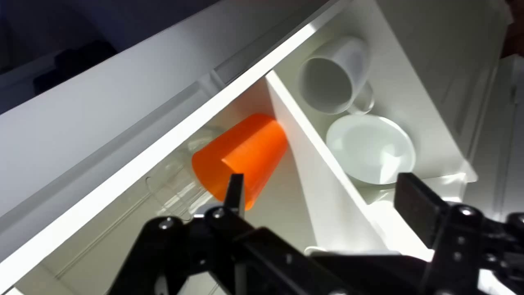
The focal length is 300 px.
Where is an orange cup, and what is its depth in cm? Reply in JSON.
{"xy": [246, 150], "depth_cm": 28.3}
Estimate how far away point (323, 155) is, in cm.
31.8
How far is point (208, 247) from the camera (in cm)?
11.4
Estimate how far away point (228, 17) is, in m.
0.697
